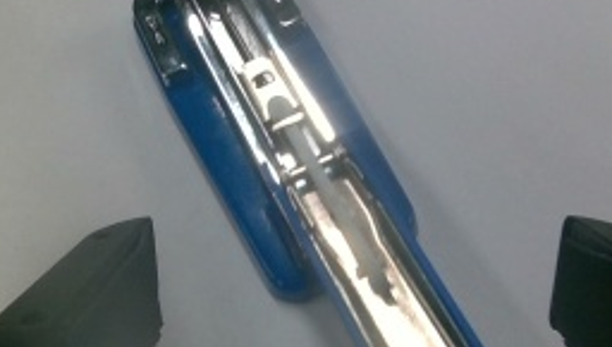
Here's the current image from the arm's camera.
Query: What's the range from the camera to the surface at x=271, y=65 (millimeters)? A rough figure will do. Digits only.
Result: 154
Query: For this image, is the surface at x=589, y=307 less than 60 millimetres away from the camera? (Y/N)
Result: N
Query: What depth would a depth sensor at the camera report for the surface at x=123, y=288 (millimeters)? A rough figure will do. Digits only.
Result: 81
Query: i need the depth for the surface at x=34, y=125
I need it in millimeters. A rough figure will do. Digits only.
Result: 190
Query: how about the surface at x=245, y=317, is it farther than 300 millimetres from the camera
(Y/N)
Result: N
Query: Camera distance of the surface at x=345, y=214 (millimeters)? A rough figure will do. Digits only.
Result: 128
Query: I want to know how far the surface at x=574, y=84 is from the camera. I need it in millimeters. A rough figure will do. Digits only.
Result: 177
